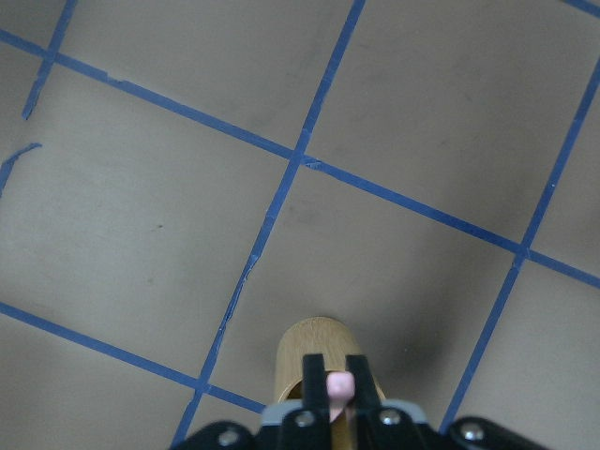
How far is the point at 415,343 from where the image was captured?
42.2 cm

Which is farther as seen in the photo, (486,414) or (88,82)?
(486,414)

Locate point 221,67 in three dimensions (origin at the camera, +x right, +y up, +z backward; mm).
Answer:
(-74, 145, -403)

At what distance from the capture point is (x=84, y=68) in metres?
0.400

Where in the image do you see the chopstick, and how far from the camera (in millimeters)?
(339, 386), 139 millimeters

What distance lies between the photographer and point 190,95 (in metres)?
0.403

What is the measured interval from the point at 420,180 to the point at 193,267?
230 mm

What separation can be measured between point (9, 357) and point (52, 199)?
6.21 inches

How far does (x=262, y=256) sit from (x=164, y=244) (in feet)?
0.302

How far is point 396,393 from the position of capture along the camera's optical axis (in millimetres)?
424

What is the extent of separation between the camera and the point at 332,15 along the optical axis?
0.403m

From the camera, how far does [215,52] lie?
40.2cm

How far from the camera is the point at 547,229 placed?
0.419m

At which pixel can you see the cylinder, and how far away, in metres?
(309, 339), 0.354 metres

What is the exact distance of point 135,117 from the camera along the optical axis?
1.323ft

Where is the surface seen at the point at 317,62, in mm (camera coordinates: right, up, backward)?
(14, 151, -405)

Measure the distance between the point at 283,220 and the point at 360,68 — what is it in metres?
0.159
